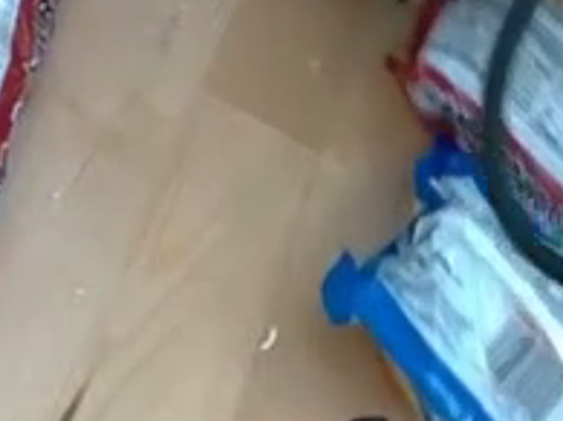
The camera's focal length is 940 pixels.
Relative to the camera, the blue-yellow packet at (521,379) sits at a depth of 0.281 m.
From the lens, the spot at pixel (561,333) is about 0.298 m away.
Looking at the spot at pixel (4,379) and the spot at pixel (264,286), the camera sits closer to the spot at pixel (4,379).
Seen from the camera, the spot at pixel (342,370) lies at a depth of 0.299 m.
The image puts the spot at pixel (336,15) at a depth of 0.368 m.
A straight line from the spot at pixel (420,73) to the blue-yellow packet at (521,379) would be 0.120 m long.
